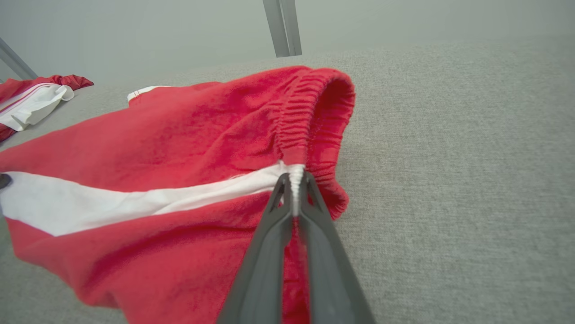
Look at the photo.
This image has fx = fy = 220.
In camera coordinates, the spot at (449, 254) has a depth of 110 mm.
Of the two, the spot at (105, 205) and the spot at (529, 231), the farther is the spot at (105, 205).
When the spot at (407, 66) and the spot at (343, 224) are compared by camera distance, the farther is the spot at (407, 66).
When the spot at (401, 147) and the spot at (392, 22) are compared by camera distance, the farther is the spot at (392, 22).
The estimated distance from the spot at (392, 22) to the spot at (343, 224) is 557 mm.
The straight-line distance between the spot at (407, 66) and the spot at (105, 205) is 293 mm.
distance from the spot at (449, 254) to the spot at (529, 231) is roughly 45 mm
